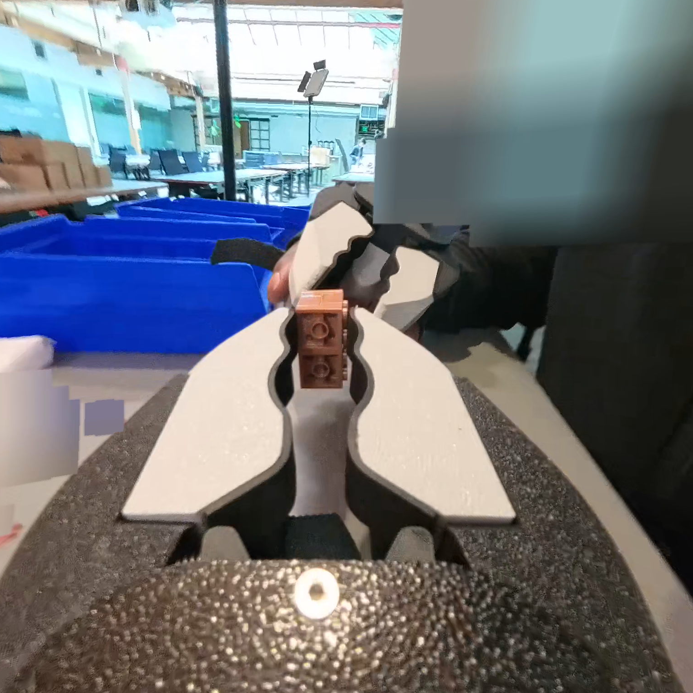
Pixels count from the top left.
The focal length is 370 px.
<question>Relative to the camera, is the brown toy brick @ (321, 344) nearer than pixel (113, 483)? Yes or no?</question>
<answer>No</answer>
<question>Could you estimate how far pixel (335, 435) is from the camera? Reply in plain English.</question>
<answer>Around 288 mm.</answer>
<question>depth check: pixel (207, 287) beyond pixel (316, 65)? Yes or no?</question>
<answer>No</answer>
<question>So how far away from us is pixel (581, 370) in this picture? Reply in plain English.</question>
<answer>Pixel (581, 370) sits about 319 mm away.</answer>
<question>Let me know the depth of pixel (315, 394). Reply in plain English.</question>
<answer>The depth is 334 mm.</answer>
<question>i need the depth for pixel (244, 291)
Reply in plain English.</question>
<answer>Roughly 340 mm from the viewpoint.</answer>
